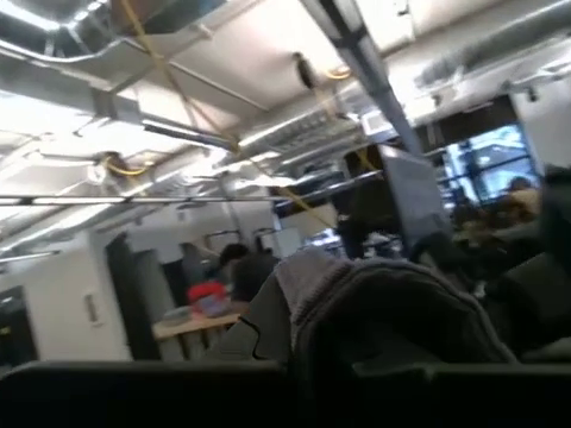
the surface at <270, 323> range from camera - 70 millimetres
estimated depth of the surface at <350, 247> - 1099 millimetres
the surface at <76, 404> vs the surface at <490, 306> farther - The surface at <490, 306>
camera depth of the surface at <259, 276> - 2444 millimetres
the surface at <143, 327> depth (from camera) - 1715 millimetres
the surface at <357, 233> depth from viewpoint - 1104 millimetres
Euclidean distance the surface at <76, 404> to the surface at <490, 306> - 367 millimetres
